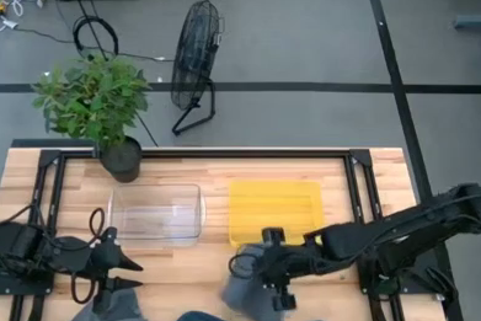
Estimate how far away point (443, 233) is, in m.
0.760
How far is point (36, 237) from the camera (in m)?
0.743
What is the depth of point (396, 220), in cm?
67.9
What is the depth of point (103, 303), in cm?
75.5
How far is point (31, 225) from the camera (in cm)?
75.3
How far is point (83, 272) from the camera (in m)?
0.780
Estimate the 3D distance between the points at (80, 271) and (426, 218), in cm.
63.9
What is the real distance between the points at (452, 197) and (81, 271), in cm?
68.4
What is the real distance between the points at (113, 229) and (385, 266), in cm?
62.6
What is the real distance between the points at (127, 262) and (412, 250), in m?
0.616
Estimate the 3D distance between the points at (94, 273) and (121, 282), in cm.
6.3
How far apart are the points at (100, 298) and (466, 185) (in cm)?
70.5
